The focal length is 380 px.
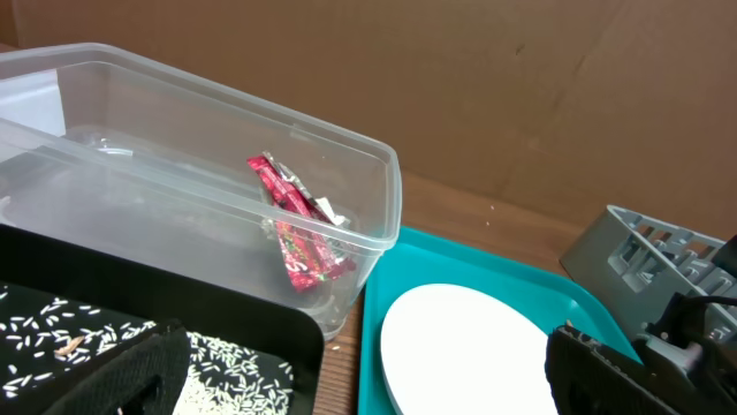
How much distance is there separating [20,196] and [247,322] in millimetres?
170

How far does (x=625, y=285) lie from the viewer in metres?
0.444

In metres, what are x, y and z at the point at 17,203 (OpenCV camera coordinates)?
(-0.236, -0.003, 0.248)

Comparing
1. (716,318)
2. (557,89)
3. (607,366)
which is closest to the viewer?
(607,366)

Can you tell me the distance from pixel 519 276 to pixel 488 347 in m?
0.165

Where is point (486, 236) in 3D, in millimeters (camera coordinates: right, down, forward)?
(167, 40, 535)

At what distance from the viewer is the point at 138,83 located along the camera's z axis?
367 millimetres

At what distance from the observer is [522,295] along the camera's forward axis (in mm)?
436

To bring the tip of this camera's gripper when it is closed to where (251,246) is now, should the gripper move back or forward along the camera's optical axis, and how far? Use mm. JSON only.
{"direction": "forward", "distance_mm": 152}

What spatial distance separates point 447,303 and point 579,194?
0.454m

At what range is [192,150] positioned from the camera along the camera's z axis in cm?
40.3

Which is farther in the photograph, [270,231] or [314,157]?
[314,157]

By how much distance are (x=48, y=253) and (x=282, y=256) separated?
14.5 cm

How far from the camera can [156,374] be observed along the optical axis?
0.266ft

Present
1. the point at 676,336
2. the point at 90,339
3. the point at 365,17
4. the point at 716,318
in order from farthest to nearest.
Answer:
the point at 365,17 > the point at 716,318 > the point at 676,336 > the point at 90,339

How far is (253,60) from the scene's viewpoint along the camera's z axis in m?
0.545

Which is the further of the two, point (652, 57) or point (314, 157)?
point (652, 57)

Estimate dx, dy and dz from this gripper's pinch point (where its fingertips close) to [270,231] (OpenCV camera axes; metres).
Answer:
(-0.063, -0.019, 0.143)

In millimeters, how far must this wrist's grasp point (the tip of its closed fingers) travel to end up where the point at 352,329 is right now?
227

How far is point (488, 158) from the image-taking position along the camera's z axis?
62.6cm

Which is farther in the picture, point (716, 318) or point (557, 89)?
point (557, 89)

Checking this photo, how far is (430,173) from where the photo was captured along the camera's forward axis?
25.15 inches

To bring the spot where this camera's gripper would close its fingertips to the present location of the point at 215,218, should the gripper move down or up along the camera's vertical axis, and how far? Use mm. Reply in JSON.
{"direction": "up", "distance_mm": 27}

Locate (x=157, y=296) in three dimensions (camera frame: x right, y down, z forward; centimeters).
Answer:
(-14.1, 5.8, 24.6)

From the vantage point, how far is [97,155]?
0.715ft

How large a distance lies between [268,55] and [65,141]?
1.223 ft

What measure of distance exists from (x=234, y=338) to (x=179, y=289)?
51 mm
